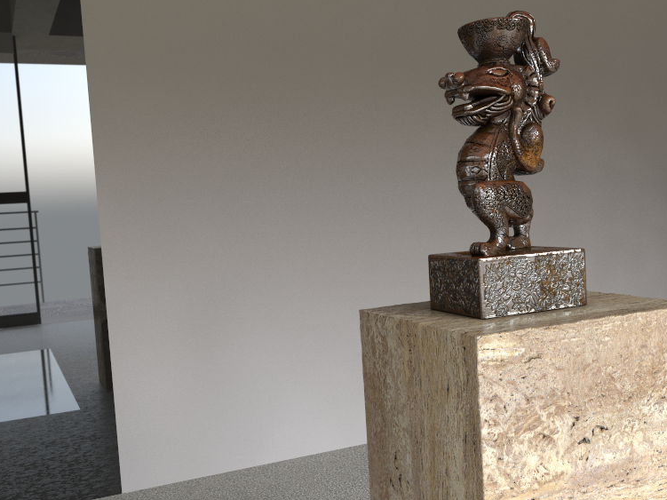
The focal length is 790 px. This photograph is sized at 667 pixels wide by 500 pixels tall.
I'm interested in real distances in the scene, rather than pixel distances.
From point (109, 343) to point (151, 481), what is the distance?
0.45 metres

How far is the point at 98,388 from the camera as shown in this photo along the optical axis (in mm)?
2390

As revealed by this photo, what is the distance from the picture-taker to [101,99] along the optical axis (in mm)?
2373

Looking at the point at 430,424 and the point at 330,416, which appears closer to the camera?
the point at 430,424

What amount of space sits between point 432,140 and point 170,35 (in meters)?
0.97

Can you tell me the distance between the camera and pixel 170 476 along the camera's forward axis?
2482 mm

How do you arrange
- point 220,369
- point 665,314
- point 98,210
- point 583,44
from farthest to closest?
point 583,44
point 220,369
point 98,210
point 665,314

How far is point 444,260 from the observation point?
0.98 m

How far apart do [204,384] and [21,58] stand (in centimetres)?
110

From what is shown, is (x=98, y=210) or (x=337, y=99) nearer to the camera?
(x=98, y=210)

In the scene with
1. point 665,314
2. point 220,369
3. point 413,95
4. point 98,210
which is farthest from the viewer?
point 413,95

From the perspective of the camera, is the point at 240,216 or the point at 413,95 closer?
the point at 240,216

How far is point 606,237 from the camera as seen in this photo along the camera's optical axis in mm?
3146

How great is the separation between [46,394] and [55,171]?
65 cm

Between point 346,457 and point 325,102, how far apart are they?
1186mm

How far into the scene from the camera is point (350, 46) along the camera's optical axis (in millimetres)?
2679

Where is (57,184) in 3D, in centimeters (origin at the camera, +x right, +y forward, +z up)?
(-80, 233, 19)

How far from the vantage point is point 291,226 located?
2614 mm

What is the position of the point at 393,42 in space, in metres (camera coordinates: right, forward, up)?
(0.21, 2.74, 0.72)

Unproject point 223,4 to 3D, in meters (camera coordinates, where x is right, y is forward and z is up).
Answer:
(-0.34, 2.51, 0.77)

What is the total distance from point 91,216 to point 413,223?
1082mm

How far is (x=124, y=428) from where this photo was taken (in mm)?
2423

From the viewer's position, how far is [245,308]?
8.40ft
